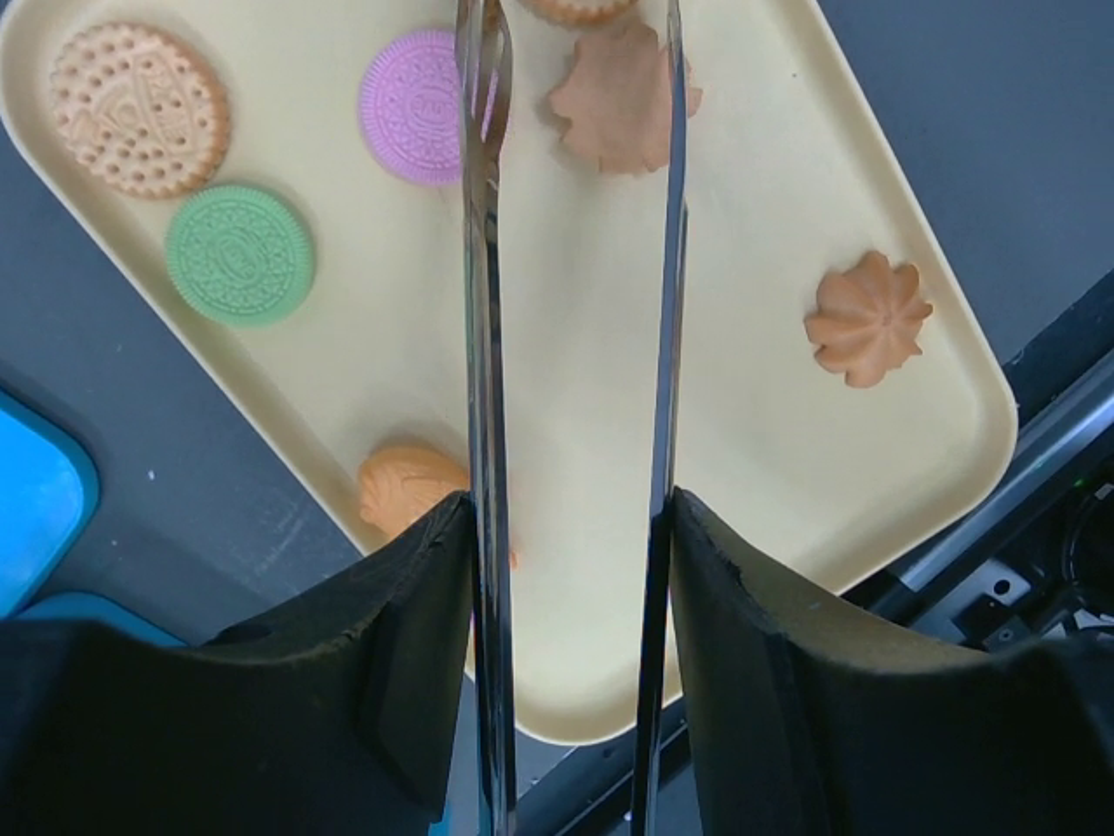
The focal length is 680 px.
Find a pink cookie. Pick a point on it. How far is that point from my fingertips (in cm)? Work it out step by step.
Where the fingertips would meet: at (570, 507), depth ≈ 14.9 cm
Pink cookie: at (411, 86), depth ≈ 20.7 cm
Ahead = object depth - fingertip depth = 20.7 - 14.9 = 5.8 cm
Right of the fingertips ≈ -4.8 cm
Down from the fingertips ≈ -12.1 cm
Distance = sqrt(ahead^2 + right^2 + down^2) = sqrt(5.8^2 + (-4.8)^2 + (-12.1)^2) = 14.3 cm
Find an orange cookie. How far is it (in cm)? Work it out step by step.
Position in the image: (141, 108)
Edges: (93, 174), (185, 47)
Size in pixels = sqrt((185 - 93)^2 + (174 - 47)^2) = 157 px
True size ≈ 4.7 cm
Distance = focal length * true size / size in pixels = 680 * 4.7 / 157 = 20.4 cm
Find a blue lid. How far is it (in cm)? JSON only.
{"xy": [47, 478], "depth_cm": 22.6}
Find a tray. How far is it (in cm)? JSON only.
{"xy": [829, 474], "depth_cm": 25.5}
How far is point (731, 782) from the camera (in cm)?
8.9
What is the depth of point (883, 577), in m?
0.274
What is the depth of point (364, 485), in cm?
22.6
